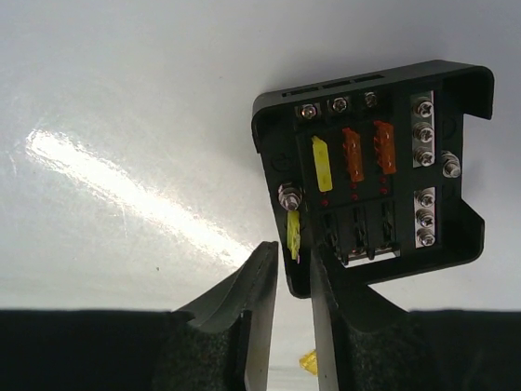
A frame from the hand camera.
Figure out the distance from the fingertips to the yellow fuse seen at [319, 147]. I need it in cm. 4.4 centimeters
Relative to where the hand is now, is the fuse box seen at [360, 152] left or right? right
How much further along its pointing direction must the tool tip go to reach the level of the fuse box? I need it in cm. 2.1 centimeters
